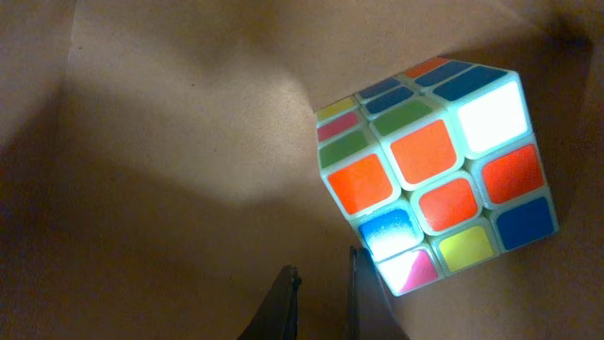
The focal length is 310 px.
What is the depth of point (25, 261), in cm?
14.4
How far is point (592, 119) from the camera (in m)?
0.105
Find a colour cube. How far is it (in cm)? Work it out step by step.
Location: (432, 174)
Endpoints: (339, 207), (531, 130)
Apparent size = sqrt((531 - 339)^2 + (207 - 130)^2) = 207 px
Actual size ≈ 5.7 cm
Distance from the camera = focal length * actual size / apparent size = 310 * 5.7 / 207 = 8.5 cm
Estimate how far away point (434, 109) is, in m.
0.083
